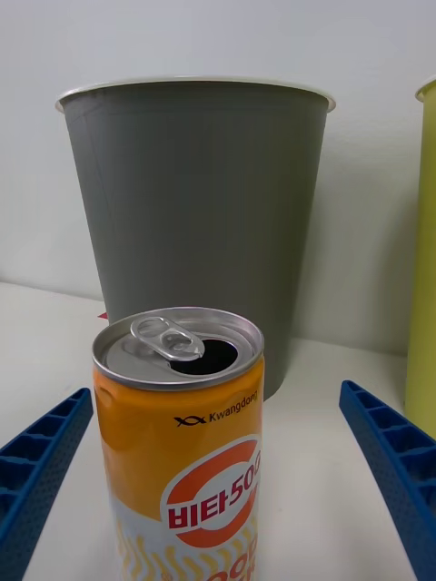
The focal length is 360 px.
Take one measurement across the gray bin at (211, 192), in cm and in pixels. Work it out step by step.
Actual size ≈ 16.9 cm
Edge pixels: (85, 205), (304, 245)
Size in pixels = √((304 − 85)² + (245 − 205)²) = 223 px
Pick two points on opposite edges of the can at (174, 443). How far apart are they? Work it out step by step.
Actual size ≈ 4.8 cm
Edge pixels: (102, 443), (261, 443)
Size in pixels = 261 − 102 = 159 px
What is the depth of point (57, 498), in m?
0.212
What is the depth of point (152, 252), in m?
0.240
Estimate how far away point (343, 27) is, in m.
0.309
